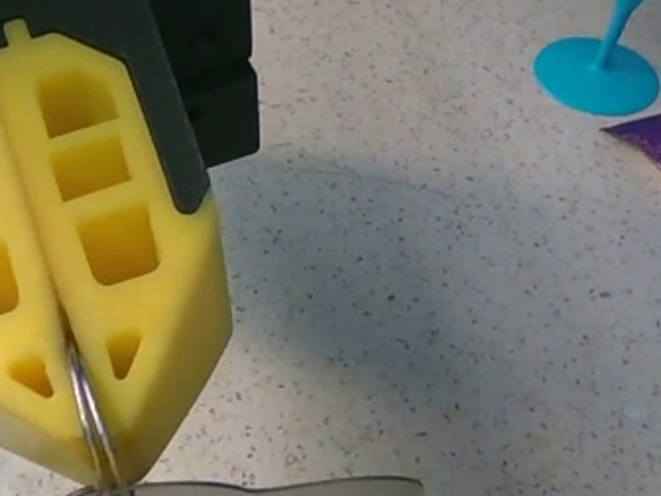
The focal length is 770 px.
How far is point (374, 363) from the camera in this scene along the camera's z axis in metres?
0.364

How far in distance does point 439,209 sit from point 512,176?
0.168 feet

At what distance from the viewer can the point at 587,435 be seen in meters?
0.351

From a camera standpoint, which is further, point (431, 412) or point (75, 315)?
point (431, 412)

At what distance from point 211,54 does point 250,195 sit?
269mm

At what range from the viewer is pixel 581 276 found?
408 millimetres

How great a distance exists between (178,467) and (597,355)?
0.201m

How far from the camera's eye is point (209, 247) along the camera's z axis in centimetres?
10.6

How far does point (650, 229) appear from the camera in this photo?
1.416 feet

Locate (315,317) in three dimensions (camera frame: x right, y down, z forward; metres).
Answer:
(-0.008, 0.034, 0.376)

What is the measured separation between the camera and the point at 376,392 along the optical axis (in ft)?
1.162

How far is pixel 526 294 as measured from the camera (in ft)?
1.304

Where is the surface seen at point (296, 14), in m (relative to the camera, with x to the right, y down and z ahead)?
(-0.024, -0.160, 0.534)

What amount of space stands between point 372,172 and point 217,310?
0.338 metres

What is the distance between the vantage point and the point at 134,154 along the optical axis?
108 mm

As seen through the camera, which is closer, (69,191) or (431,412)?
(69,191)

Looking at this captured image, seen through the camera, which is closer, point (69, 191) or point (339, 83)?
point (69, 191)

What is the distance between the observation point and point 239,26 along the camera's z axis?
15.5 centimetres

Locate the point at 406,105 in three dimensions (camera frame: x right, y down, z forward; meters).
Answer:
(0.045, -0.086, 0.482)

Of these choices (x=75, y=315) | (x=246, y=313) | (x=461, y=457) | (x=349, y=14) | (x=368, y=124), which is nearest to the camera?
(x=75, y=315)

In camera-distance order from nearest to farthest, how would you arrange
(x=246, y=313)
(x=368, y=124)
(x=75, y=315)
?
(x=75, y=315) → (x=246, y=313) → (x=368, y=124)

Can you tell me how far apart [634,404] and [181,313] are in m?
0.308

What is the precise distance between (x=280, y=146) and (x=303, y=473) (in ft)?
0.653
